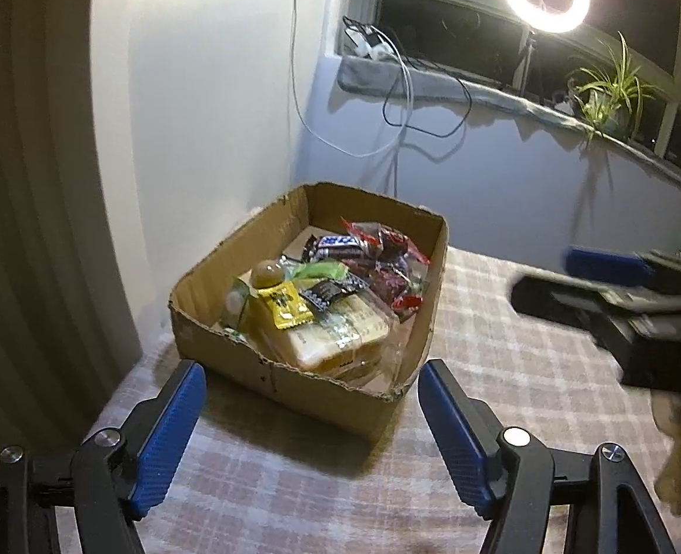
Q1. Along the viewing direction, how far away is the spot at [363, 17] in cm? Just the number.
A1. 116.6

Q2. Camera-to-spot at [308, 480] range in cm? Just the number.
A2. 19.7

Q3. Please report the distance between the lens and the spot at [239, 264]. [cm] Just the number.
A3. 30.8

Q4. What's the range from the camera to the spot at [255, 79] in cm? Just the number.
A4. 38.5

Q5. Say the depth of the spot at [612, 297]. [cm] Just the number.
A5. 10.1

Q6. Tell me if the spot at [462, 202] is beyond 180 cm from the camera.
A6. no

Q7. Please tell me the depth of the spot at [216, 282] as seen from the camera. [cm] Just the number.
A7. 27.9

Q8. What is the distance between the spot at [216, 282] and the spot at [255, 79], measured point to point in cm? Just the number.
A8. 26.7

